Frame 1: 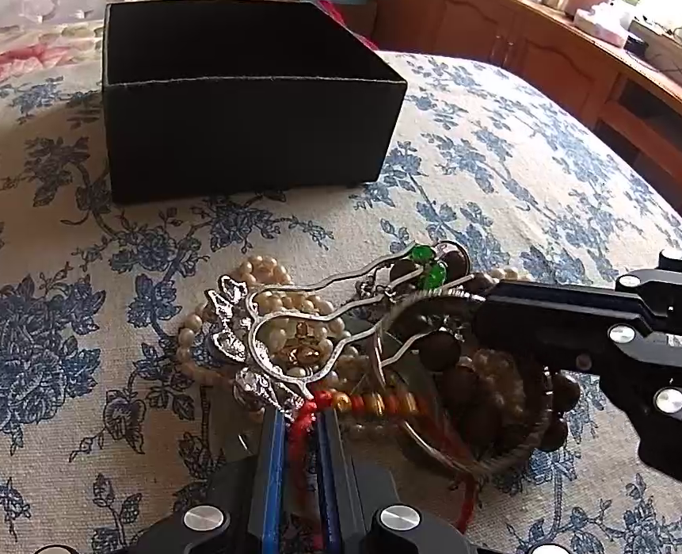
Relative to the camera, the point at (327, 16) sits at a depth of 25.6 centimetres.
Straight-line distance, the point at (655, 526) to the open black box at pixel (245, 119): 22.7 centimetres.
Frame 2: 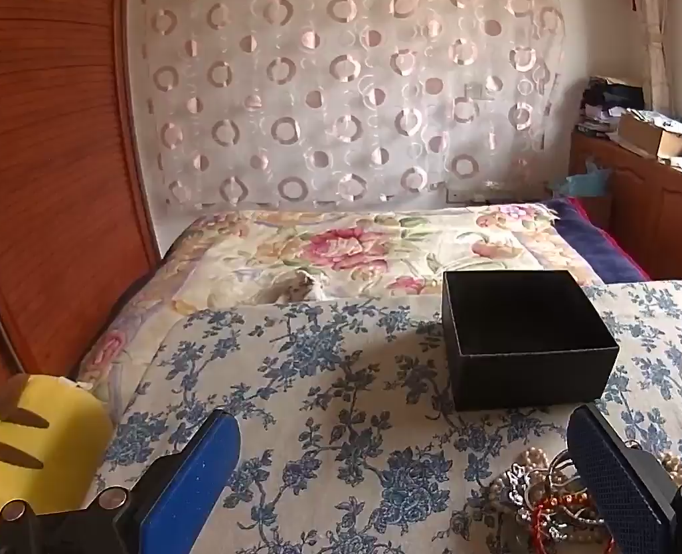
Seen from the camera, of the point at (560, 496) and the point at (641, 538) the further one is the point at (560, 496).
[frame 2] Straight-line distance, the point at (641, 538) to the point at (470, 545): 18.2 centimetres.
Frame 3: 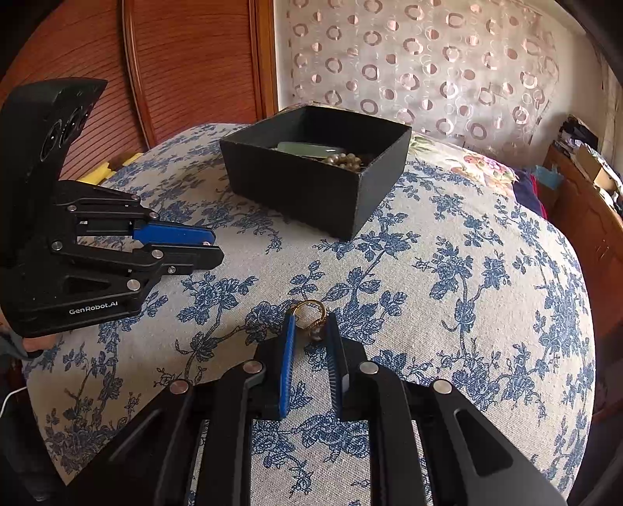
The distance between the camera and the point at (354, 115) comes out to 21.3 centimetres.
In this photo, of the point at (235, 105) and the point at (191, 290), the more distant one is the point at (235, 105).
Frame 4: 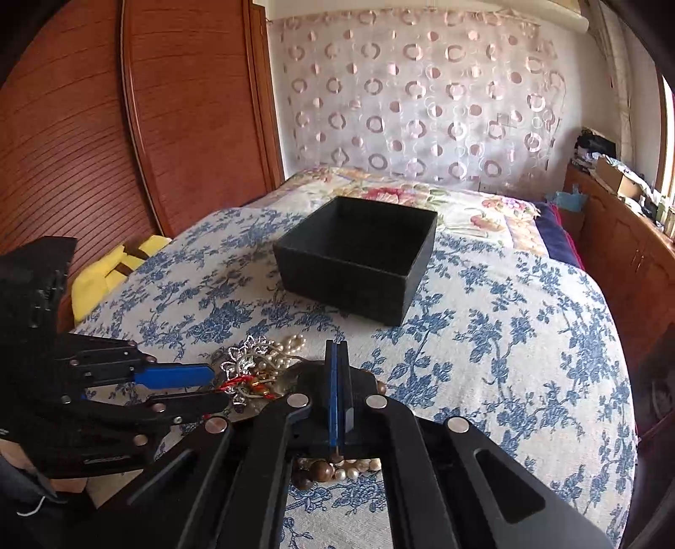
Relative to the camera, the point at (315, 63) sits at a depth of 153.8 centimetres.
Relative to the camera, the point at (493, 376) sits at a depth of 17.0 centimetres.
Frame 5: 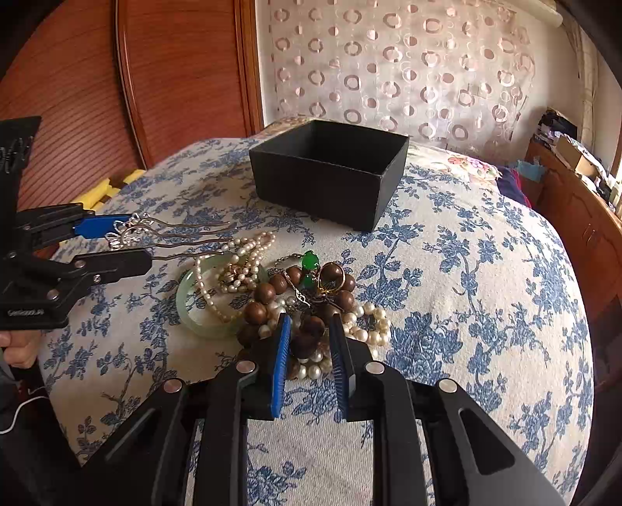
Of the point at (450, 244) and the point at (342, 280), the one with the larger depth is the point at (450, 244).
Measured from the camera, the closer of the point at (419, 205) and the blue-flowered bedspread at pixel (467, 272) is the blue-flowered bedspread at pixel (467, 272).
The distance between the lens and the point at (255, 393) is 6.8 centimetres.
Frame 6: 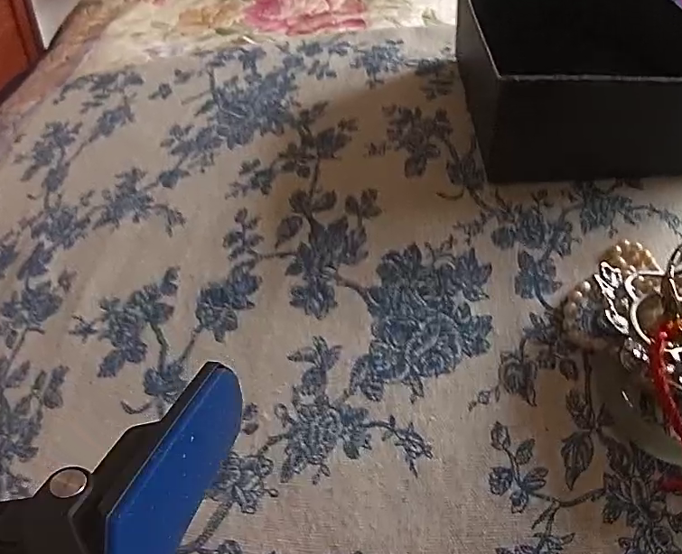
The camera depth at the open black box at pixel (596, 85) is 19.8 centimetres.
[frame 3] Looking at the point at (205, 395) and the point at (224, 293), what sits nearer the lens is the point at (205, 395).
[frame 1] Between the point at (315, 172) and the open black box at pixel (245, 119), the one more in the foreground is the open black box at pixel (245, 119).
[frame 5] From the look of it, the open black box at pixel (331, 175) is 18.0 centimetres from the camera.
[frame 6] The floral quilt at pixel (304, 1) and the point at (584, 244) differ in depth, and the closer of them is the point at (584, 244).
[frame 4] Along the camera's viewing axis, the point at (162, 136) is 67.5 centimetres out.
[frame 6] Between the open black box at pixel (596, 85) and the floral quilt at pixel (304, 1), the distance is 105.7 centimetres.
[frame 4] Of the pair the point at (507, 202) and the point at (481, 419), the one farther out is the point at (507, 202).
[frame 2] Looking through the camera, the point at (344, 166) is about 212.8 centimetres away.
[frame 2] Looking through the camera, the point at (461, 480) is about 23.8 centimetres away.
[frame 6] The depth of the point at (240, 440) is 18.0 centimetres.
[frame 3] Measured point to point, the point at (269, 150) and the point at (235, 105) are 117.7 centimetres apart.
